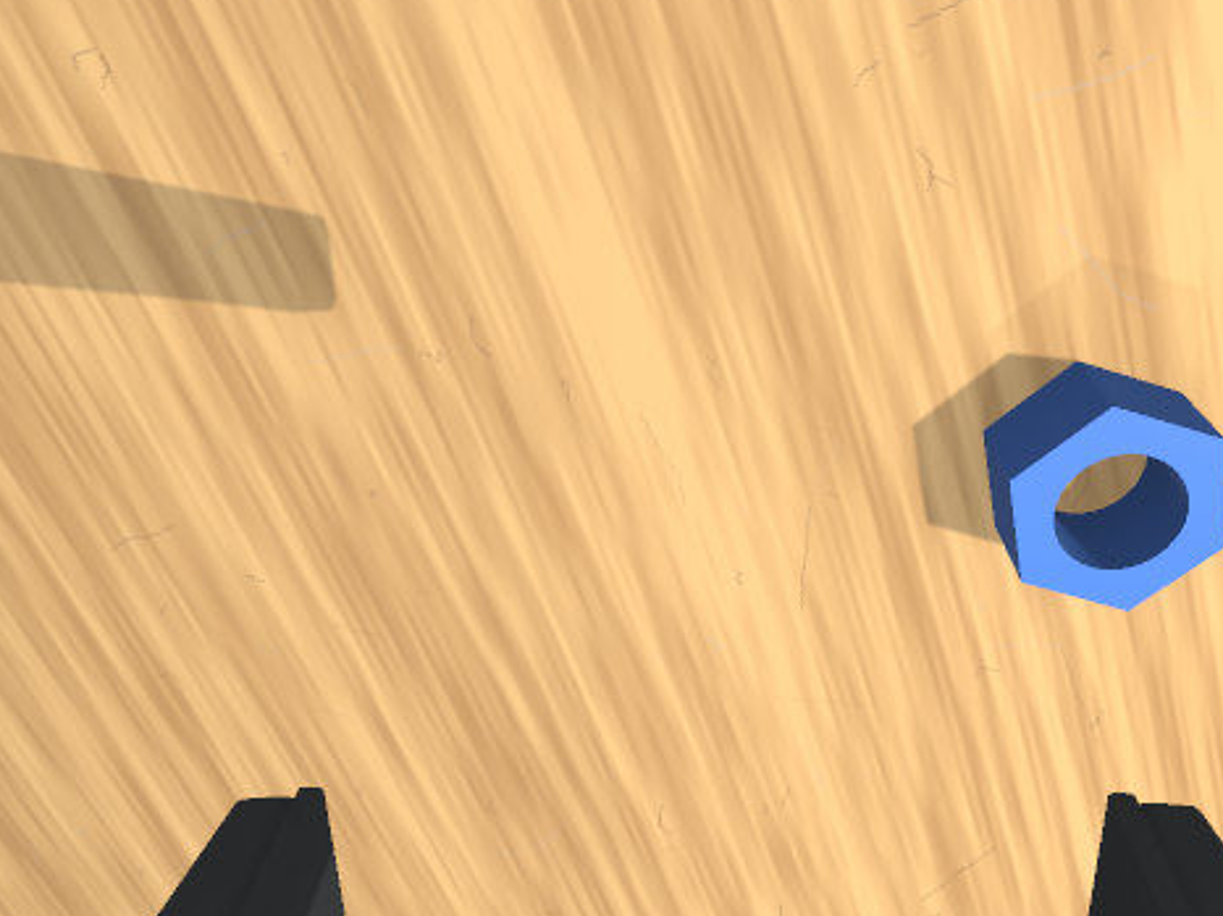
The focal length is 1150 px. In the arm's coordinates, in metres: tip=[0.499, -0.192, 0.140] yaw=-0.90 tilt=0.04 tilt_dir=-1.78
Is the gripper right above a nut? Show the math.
Nut: at (1135, 523)
Spot straight below the gripper: (694, 328)
Offset right in the picture ≈ 0.086 m
Offset up in the picture ≈ -0.039 m
Picture right, in the arm's axes = (cos(yaw), sin(yaw)) = (cos(-0.90), sin(-0.90)) = (0.622, -0.783)
Picture up, in the arm's axes = (-sin(yaw), cos(yaw)) = (0.783, 0.622)
Move = offset right · picture right + offset up · picture up = 0.086 · (0.622, -0.783) + (-0.039) · (0.783, 0.622) = (0.023, -0.092) m
New position = tip + move = (0.499, -0.192) + (0.023, -0.092) = (0.522, -0.284) m
Length of the move = √(0.023² + (-0.092)²) = 0.095 m
Lined up (within 0.02 m)? 0.095 ≥ 0.02, so no
